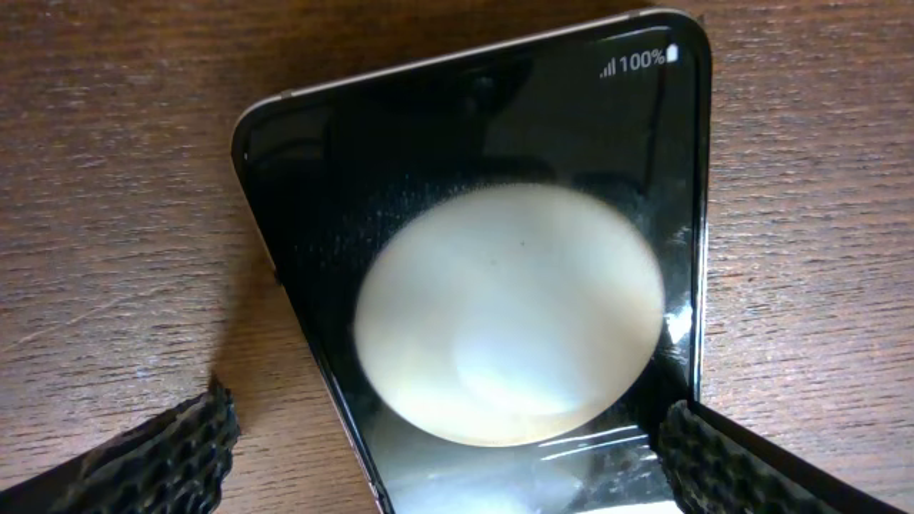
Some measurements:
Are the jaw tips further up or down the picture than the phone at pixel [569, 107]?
The jaw tips are further down in the picture.
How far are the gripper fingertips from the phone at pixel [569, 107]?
64 mm from the fingertips.
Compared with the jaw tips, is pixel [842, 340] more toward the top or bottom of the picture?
Pixel [842, 340] is closer to the top edge than the jaw tips.
